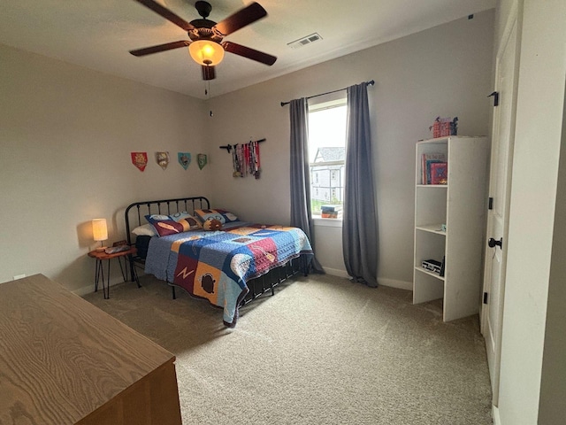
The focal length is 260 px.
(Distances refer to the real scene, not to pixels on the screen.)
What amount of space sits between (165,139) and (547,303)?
4.25 meters

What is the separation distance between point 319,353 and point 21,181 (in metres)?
3.34

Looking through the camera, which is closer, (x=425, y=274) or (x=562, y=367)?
(x=562, y=367)

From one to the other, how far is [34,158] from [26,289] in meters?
2.41

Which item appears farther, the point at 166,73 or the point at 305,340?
the point at 166,73

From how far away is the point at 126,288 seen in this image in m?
3.33

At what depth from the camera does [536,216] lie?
0.84 m

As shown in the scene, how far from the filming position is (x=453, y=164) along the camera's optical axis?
214 cm

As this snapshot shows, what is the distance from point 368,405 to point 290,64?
3.50 metres

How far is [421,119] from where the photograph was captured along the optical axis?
2.69m

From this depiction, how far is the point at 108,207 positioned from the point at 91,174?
436mm

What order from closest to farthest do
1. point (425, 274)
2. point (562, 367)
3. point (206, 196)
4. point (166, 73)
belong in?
point (562, 367) < point (425, 274) < point (166, 73) < point (206, 196)

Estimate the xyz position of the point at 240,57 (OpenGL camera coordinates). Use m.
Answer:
(-0.49, 1.79, -3.07)

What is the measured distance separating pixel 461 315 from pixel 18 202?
4410 mm

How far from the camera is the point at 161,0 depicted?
202 cm

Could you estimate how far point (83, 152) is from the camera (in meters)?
3.14

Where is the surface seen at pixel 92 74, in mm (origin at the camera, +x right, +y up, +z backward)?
(-2284, 1648, -3174)

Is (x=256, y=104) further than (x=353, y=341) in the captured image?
Yes

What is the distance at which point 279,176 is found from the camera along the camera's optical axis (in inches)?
149

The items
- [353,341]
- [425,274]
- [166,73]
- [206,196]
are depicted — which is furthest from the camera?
[206,196]

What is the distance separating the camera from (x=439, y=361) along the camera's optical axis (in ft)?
5.92

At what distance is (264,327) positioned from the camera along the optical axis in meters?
2.33

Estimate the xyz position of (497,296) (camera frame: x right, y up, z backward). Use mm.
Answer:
(1253, -488, -1547)
